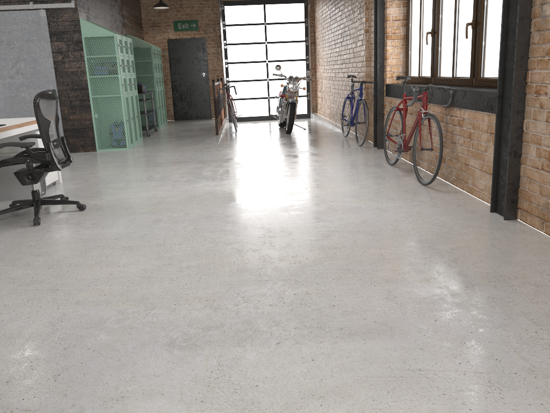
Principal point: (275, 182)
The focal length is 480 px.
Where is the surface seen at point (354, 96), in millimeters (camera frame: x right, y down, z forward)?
(1305, -1413, 7837)

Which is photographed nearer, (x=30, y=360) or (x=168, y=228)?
(x=30, y=360)

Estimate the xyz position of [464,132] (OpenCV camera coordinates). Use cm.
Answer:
(170, -45, 428)

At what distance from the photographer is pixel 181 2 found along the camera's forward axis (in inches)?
478

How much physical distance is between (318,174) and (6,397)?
3.98m

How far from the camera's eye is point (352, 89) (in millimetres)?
6951

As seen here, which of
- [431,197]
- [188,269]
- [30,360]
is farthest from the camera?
[431,197]

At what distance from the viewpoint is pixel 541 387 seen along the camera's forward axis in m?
1.71

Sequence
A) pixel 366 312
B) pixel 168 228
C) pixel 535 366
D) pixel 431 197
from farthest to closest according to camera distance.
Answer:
pixel 431 197
pixel 168 228
pixel 366 312
pixel 535 366

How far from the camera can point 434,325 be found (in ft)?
7.03

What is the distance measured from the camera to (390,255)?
2959mm

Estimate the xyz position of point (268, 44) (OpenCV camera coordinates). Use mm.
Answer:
(-177, -3613, 12519)

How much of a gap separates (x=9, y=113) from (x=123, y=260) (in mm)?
5794

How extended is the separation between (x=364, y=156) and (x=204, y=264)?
12.5 feet

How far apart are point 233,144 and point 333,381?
6322mm

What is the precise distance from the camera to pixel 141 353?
2033mm

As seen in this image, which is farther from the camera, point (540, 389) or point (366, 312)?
point (366, 312)

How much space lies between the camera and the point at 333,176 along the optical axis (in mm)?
5218

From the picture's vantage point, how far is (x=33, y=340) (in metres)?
2.17

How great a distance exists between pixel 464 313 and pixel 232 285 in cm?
120

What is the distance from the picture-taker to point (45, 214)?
4231 mm

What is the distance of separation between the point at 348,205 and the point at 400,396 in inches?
97.0

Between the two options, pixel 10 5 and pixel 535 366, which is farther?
pixel 10 5
